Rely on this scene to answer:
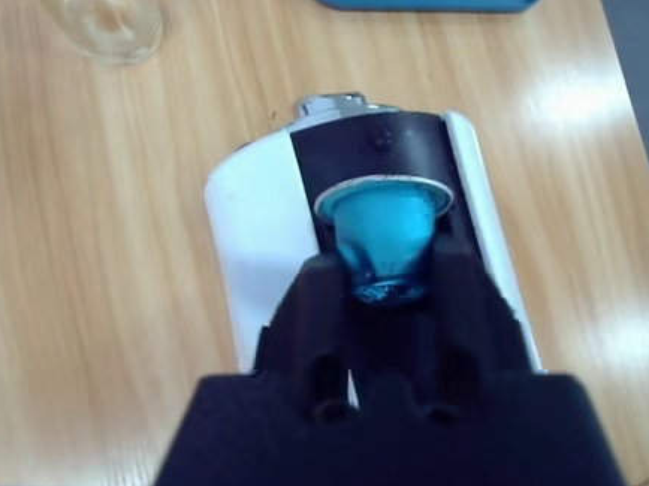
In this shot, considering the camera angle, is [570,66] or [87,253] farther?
[570,66]

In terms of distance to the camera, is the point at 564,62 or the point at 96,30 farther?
the point at 564,62

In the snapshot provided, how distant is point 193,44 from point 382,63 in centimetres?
14.7

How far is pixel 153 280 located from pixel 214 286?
0.129 feet

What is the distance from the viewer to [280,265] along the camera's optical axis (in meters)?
0.129

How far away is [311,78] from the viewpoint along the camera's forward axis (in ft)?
1.210

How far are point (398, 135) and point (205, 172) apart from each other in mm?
239

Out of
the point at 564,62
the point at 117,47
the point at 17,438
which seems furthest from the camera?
the point at 564,62

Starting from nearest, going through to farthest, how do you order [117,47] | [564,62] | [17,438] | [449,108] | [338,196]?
[338,196] < [17,438] < [117,47] < [449,108] < [564,62]

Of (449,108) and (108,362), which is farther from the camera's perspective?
(449,108)

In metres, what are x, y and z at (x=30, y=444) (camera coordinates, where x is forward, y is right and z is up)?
(0.290, -0.180, -0.125)

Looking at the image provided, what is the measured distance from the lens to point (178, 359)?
1.028 ft

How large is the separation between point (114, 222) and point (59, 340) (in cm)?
8.3

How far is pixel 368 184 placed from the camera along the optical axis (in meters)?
0.110

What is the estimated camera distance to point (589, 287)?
378 millimetres

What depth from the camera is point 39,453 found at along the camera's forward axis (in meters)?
0.290

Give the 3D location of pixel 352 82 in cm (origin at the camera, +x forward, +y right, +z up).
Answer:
(37.5, 2.3, 13.1)

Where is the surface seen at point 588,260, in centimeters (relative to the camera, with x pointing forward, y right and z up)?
(38.3, 24.4, -1.6)

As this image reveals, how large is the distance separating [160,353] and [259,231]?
216 mm

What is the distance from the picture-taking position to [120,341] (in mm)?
310

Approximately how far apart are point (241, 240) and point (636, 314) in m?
0.406

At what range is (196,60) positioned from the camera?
0.355 meters

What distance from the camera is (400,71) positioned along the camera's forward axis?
1.261 feet
